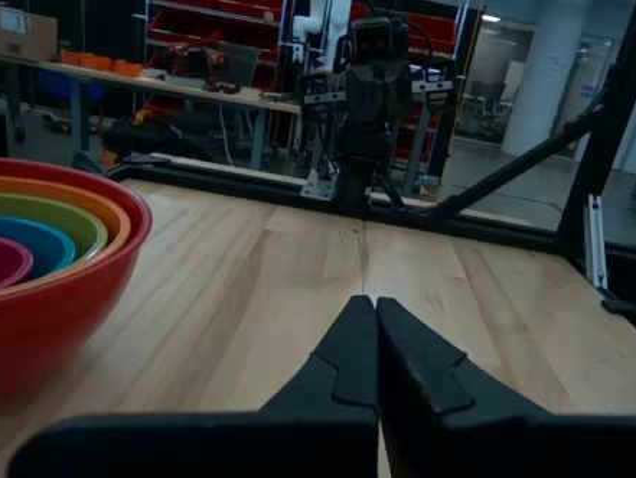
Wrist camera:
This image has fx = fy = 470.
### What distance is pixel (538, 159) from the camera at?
28.6 in

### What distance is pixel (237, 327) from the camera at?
16.9 in

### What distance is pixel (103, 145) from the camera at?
105.6 in

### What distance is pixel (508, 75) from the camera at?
199.7 in

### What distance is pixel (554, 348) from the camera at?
18.8 in

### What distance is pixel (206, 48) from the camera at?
121.5 in

